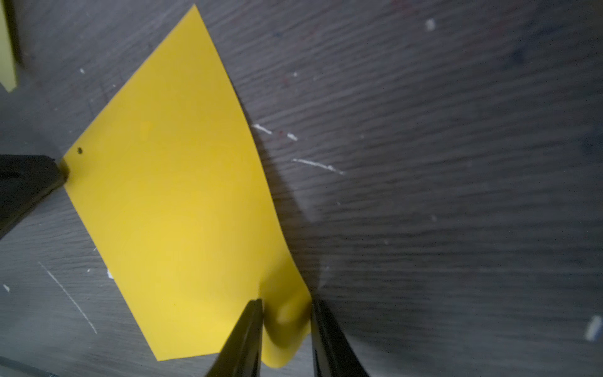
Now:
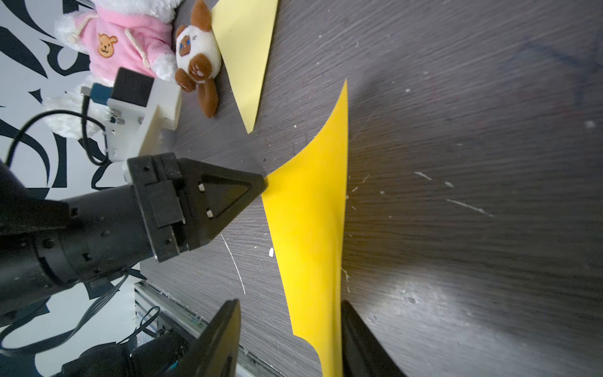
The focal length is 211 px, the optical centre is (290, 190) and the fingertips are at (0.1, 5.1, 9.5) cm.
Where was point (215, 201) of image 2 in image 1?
out of view
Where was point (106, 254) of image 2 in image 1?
out of view
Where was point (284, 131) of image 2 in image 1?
[69, 82]
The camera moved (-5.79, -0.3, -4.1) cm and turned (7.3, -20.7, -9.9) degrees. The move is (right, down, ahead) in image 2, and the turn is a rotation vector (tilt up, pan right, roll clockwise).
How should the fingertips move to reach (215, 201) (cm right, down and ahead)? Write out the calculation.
In image 1: out of view, so can't triangulate
Depth ≈ 17.8 cm
Right of the camera = (x - centre x) * depth / focal length = (215 - 290) * 17.8 / 211 = -6.3 cm
Down from the camera = (y - centre y) * depth / focal length = (201 - 190) * 17.8 / 211 = 0.9 cm
From the fingertips = (right, down, depth) - fingertips = (-6.3, 0.9, 17.8) - (0.1, 5.1, 9.5) = (-6.4, -4.2, 8.3) cm
Between the fingers? no
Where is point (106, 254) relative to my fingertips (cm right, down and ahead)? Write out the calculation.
In image 1: out of view, so can't triangulate
Depth ≈ 13.6 cm
Right of the camera ≈ -11.9 cm
Down from the camera ≈ 3.9 cm
From the fingertips = (right, down, depth) - fingertips = (-11.9, 3.9, 13.6) - (0.1, 5.1, 9.5) = (-12.0, -1.2, 4.1) cm
Between the fingers? no
